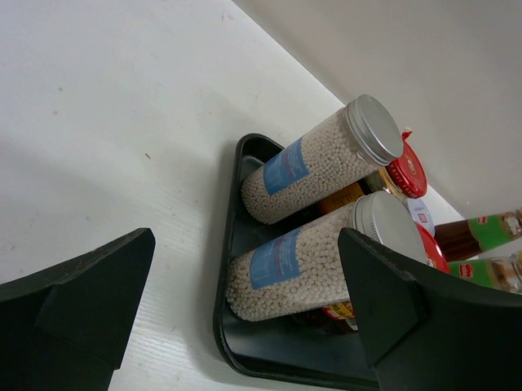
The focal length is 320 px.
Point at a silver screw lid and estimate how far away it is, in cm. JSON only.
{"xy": [373, 128], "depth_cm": 23.2}
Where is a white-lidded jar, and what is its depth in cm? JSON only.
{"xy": [357, 140], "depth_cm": 23.4}
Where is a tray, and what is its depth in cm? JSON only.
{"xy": [276, 349], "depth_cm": 28.0}
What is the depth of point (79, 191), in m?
0.228
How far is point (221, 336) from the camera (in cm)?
22.7
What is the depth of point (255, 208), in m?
0.318
